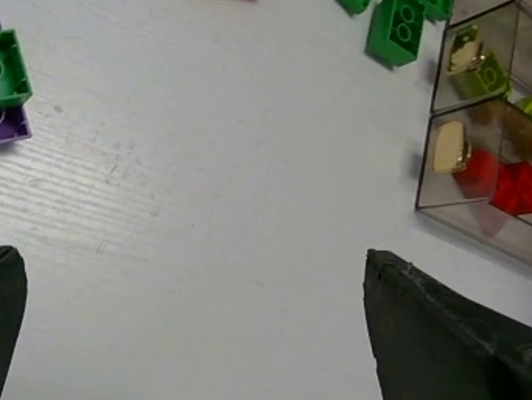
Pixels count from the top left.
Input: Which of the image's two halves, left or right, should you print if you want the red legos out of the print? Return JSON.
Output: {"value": "left"}
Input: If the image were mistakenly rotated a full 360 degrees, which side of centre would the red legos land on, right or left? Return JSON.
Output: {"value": "right"}
